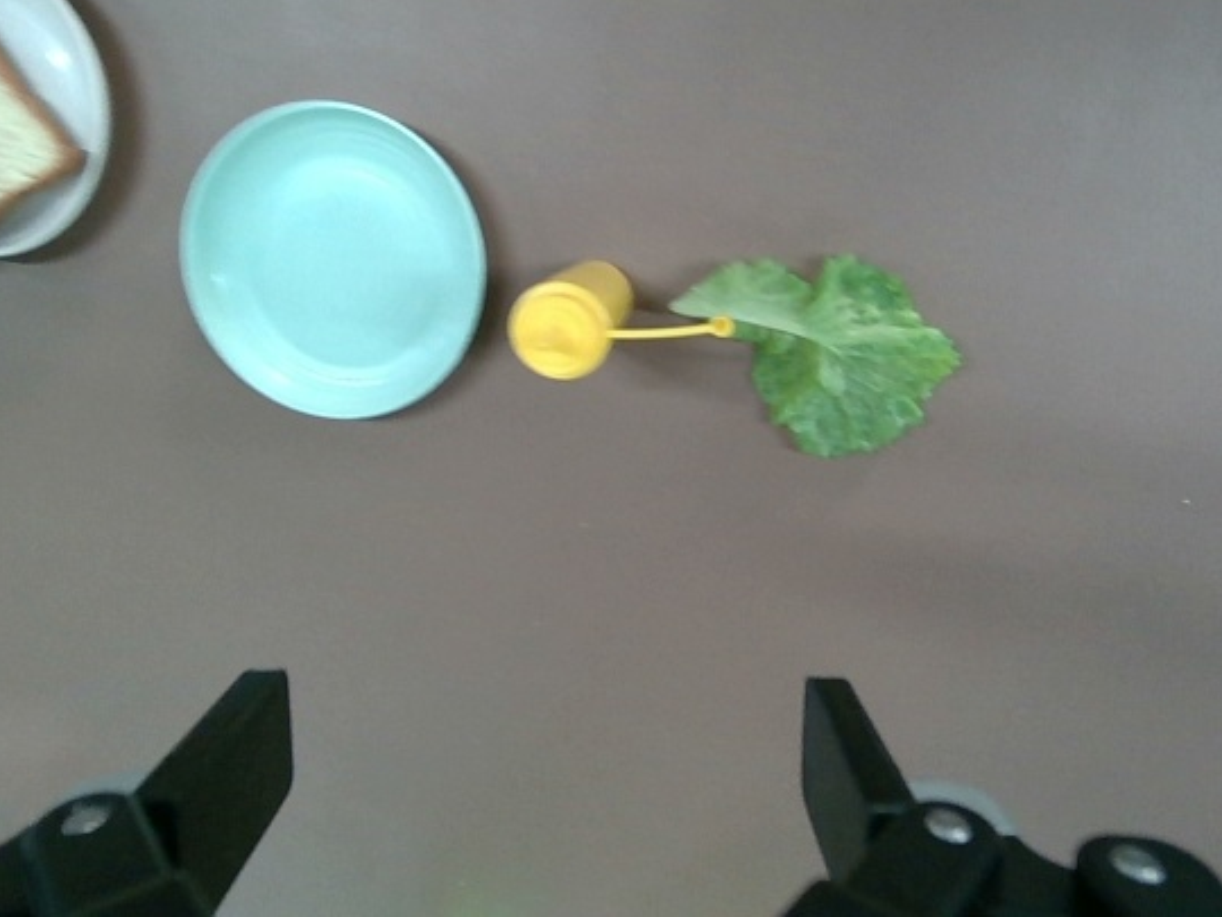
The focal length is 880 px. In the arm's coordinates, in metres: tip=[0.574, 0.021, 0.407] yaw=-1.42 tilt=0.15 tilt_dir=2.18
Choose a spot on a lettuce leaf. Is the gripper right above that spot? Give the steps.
Lettuce leaf: at (849, 363)
Spot straight below the gripper: (672, 355)
Error right in the picture ≈ 0.108 m
Error up in the picture ≈ -0.001 m
Picture right, in the arm's axes = (cos(yaw), sin(yaw)) = (cos(-1.42), sin(-1.42)) = (0.150, -0.989)
Picture up, in the arm's axes = (-sin(yaw), cos(yaw)) = (0.989, 0.150)
Move = error right · picture right + error up · picture up = 0.108 · (0.150, -0.989) + (-0.001) · (0.989, 0.150) = (0.015, -0.107) m
Target = tip + move = (0.574, 0.021) + (0.015, -0.107) = (0.589, -0.086) m
Length of the move = √(0.015² + (-0.107)²) = 0.108 m
Lined up (within 0.02 m)? 0.108 ≥ 0.02, so no
